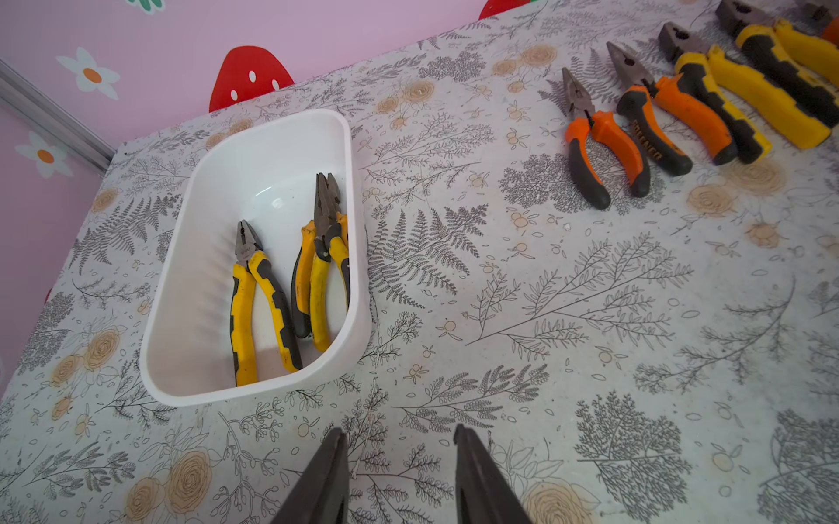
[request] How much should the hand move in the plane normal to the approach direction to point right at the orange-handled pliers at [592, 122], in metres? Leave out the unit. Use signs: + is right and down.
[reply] (+0.166, -0.081)
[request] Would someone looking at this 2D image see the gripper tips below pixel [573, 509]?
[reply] no
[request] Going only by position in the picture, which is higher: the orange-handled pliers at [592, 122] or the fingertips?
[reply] the orange-handled pliers at [592, 122]
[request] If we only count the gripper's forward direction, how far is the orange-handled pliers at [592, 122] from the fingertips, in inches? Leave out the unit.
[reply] 9.1
